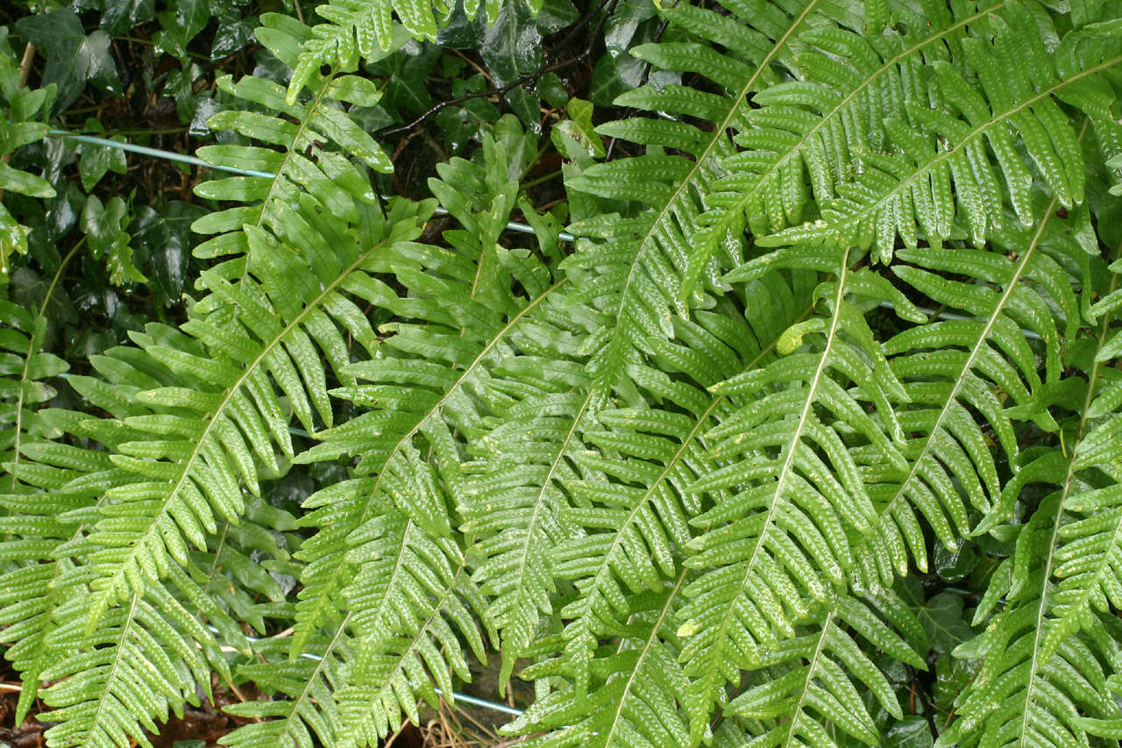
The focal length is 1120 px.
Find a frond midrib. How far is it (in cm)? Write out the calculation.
Pixel: (784, 470)
Edges: (707, 688), (848, 254)
Apparent span = √((848 - 707)² + (688 - 254)²) = 456 px
Physical span ≈ 26.1 cm
Distance = focal length · physical span / apparent span = 1120 · 26.1 / 456 = 64.1 cm
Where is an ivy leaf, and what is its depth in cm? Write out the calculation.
Pixel: (71, 54)
Edges: (34, 16), (115, 95)
Apparent span = √((115 - 34)² + (95 - 16)²) = 113 px
Physical span ≈ 8.9 cm
Distance = focal length · physical span / apparent span = 1120 · 8.9 / 113 = 88.2 cm
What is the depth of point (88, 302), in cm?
95.8
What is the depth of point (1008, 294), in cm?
65.0
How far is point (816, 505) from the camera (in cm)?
63.0
